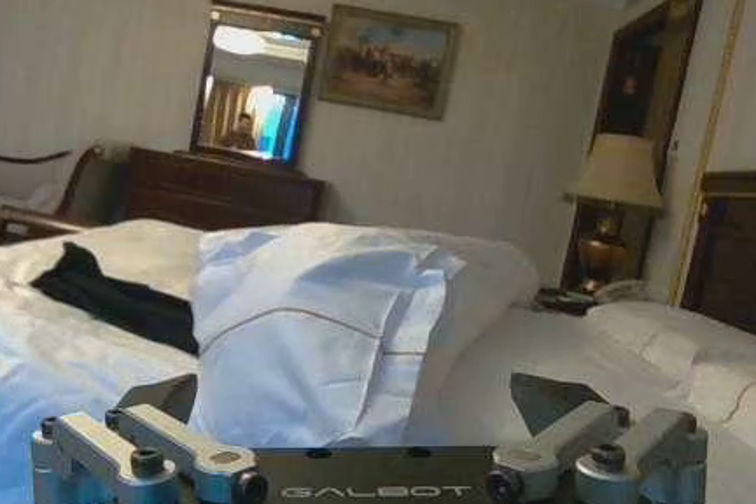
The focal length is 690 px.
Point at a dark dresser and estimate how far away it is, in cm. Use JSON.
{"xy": [193, 189], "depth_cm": 395.6}
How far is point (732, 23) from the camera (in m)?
2.707
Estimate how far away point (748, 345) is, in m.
1.800
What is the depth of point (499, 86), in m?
4.276
